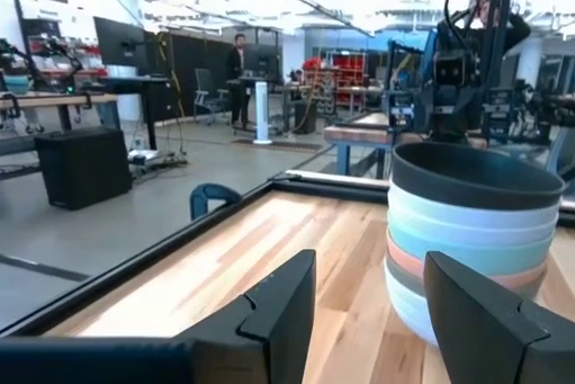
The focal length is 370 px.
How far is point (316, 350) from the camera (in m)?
0.35
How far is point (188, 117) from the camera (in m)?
5.22
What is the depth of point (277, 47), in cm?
526.1
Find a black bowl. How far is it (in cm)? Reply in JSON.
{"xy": [502, 178], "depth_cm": 37.2}
